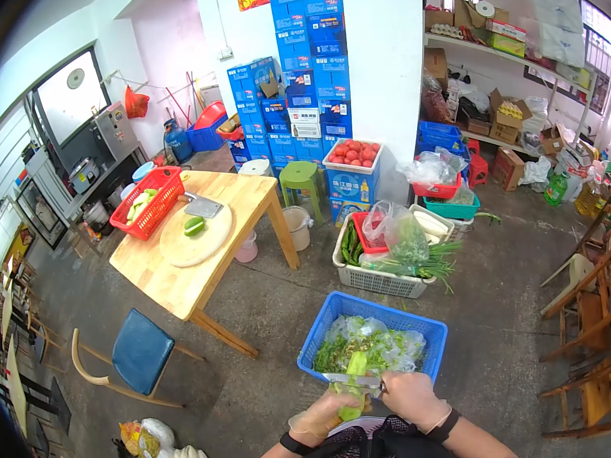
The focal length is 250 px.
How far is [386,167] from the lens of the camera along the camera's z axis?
4.811 feet

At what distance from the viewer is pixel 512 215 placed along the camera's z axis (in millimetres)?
1579

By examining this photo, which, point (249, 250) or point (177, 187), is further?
point (249, 250)

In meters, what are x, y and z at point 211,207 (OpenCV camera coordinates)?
(-0.383, -0.089, 0.937)

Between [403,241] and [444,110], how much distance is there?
142.4cm

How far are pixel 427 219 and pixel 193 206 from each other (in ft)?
3.949

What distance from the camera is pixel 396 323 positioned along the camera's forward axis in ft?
3.518

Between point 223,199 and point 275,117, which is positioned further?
point 275,117

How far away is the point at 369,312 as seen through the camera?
1.088 metres

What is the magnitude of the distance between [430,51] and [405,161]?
118.7cm

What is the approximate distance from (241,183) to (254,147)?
0.655 m

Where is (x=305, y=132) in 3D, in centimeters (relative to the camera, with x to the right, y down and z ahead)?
(-0.8, -61.3, 147.5)

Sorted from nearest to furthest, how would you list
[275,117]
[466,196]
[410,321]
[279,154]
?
1. [410,321]
2. [466,196]
3. [275,117]
4. [279,154]

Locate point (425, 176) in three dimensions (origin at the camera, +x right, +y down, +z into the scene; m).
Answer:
(0.653, -0.293, 1.204)

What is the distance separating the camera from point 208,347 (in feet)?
3.833

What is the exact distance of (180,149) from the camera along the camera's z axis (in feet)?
6.616

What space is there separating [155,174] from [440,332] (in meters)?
1.562

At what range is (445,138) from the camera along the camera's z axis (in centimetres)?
135.6

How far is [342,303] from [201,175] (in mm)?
952

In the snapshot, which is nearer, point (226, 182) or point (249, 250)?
point (226, 182)

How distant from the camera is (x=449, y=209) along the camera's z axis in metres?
1.259

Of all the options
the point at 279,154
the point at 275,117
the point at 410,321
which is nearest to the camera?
the point at 410,321

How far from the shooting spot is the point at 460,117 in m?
1.758
